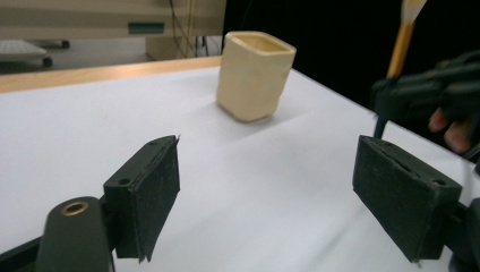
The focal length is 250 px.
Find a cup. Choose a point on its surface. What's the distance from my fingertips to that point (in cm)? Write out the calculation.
Where the fingertips would meet: pixel (261, 152), depth: about 11.4 cm
Cup: pixel (255, 74), depth: about 31.8 cm
Forward = object depth - fingertip depth = 31.8 - 11.4 = 20.4 cm
Right of the fingertips: about 1.0 cm
Down from the fingertips: about -8.7 cm
Straight-line distance = sqrt(forward^2 + right^2 + down^2) = sqrt(20.4^2 + 1.0^2 + (-8.7)^2) = 22.2 cm
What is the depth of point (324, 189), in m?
0.289
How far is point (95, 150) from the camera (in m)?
0.267
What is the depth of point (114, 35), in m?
1.330
